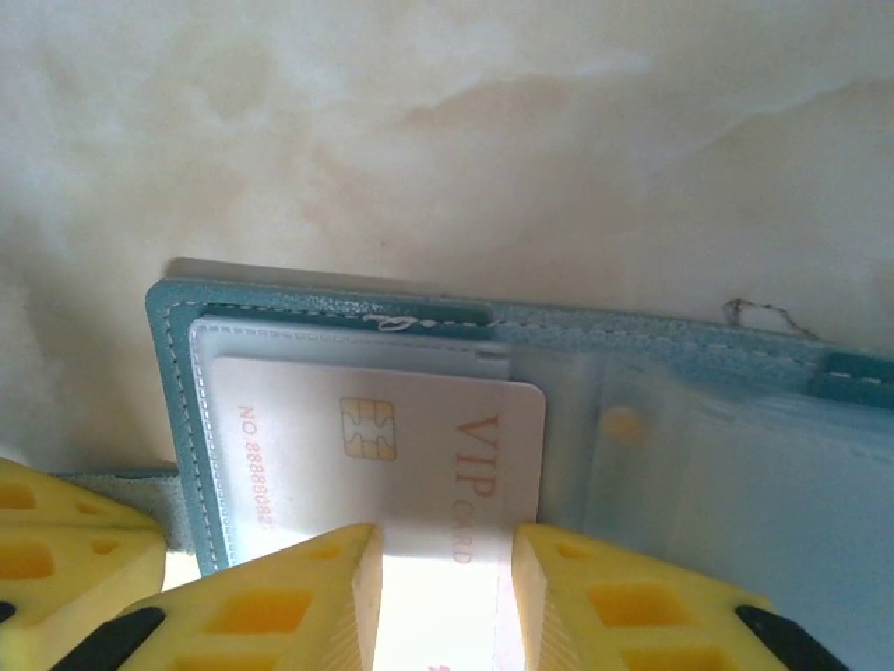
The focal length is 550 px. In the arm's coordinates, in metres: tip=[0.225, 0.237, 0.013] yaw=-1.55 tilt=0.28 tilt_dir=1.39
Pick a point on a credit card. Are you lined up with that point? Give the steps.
Credit card: at (418, 432)
Going straight down, the gripper lands at: (453, 542)
Offset right in the image ~ -0.006 m
Offset up in the image ~ 0.021 m
Image right, in the arm's axes = (cos(yaw), sin(yaw)) = (cos(-1.55), sin(-1.55)) = (0.021, -1.000)
Image up, in the arm's axes = (-sin(yaw), cos(yaw)) = (1.000, 0.021)
Move = offset right * image right + offset up * image up = -0.006 * (0.021, -1.000) + 0.021 * (1.000, 0.021) = (0.021, 0.006) m
New position = tip + move = (0.225, 0.237) + (0.021, 0.006) = (0.246, 0.243) m
Length of the move = sqrt(0.021**2 + 0.006**2) = 0.022 m
Lined up (within 0.02 m)? 0.022 >= 0.02, so no
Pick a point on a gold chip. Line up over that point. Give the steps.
Gold chip: at (368, 428)
Going straight down, the gripper lands at: (453, 542)
Offset right in the image ~ -0.014 m
Offset up in the image ~ 0.021 m
Image right, in the arm's axes = (cos(yaw), sin(yaw)) = (cos(-1.55), sin(-1.55)) = (0.021, -1.000)
Image up, in the arm's axes = (-sin(yaw), cos(yaw)) = (1.000, 0.021)
Move = offset right * image right + offset up * image up = -0.014 * (0.021, -1.000) + 0.021 * (1.000, 0.021) = (0.021, 0.014) m
New position = tip + move = (0.225, 0.237) + (0.021, 0.014) = (0.246, 0.251) m
Length of the move = sqrt(0.021**2 + 0.014**2) = 0.025 m
Already lined up (within 0.02 m)? 0.025 >= 0.02, so no
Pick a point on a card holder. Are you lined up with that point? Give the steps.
Card holder: at (627, 337)
Going straight down, the gripper lands at: (453, 542)
Offset right in the image ~ 0.024 m
Offset up in the image ~ 0.040 m
Image right, in the arm's axes = (cos(yaw), sin(yaw)) = (cos(-1.55), sin(-1.55)) = (0.021, -1.000)
Image up, in the arm's axes = (-sin(yaw), cos(yaw)) = (1.000, 0.021)
Move = offset right * image right + offset up * image up = 0.024 * (0.021, -1.000) + 0.040 * (1.000, 0.021) = (0.041, -0.023) m
New position = tip + move = (0.225, 0.237) + (0.041, -0.023) = (0.266, 0.214) m
Length of the move = sqrt(0.041**2 + (-0.023)**2) = 0.047 m
Lined up (within 0.02 m)? 0.047 >= 0.02, so no
